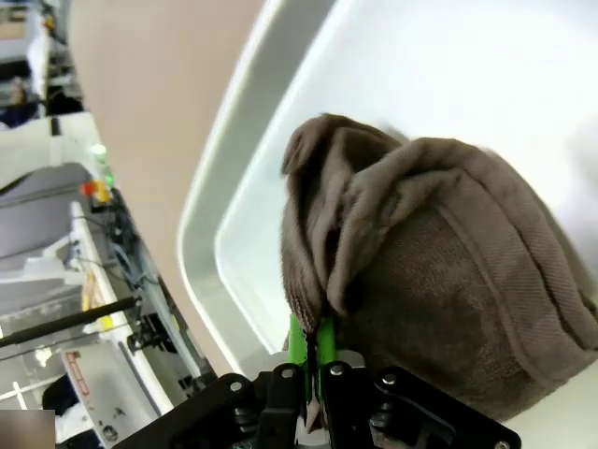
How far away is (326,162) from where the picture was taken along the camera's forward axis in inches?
4.80

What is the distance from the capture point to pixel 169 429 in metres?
0.076

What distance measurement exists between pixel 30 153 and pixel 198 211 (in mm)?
588

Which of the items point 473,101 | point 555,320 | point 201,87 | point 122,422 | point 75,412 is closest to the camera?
point 555,320

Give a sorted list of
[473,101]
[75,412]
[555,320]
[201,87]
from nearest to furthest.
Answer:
[555,320] < [473,101] < [201,87] < [75,412]

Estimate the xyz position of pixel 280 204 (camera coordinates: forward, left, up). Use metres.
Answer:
(0.198, 0.011, 0.016)

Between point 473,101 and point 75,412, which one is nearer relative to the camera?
point 473,101

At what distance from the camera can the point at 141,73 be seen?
1.004 feet

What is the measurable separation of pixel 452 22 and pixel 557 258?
9.6 cm

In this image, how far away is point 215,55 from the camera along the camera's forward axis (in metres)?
0.214

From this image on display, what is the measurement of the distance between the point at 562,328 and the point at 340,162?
99mm

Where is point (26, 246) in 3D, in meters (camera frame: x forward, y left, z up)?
(2.609, 2.684, -0.135)

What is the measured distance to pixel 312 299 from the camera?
0.123 meters

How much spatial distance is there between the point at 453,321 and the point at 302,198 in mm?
74

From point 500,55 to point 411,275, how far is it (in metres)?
0.090

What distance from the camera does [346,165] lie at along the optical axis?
4.62 inches

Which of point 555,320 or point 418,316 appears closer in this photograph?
point 555,320

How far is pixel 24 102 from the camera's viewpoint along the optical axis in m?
1.640

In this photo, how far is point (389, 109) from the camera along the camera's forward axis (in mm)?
138

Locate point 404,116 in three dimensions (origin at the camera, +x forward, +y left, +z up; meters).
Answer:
(0.134, -0.044, 0.049)

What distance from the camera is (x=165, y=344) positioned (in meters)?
0.843

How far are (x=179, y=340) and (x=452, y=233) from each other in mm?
780

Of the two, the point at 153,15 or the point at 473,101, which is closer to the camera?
the point at 473,101
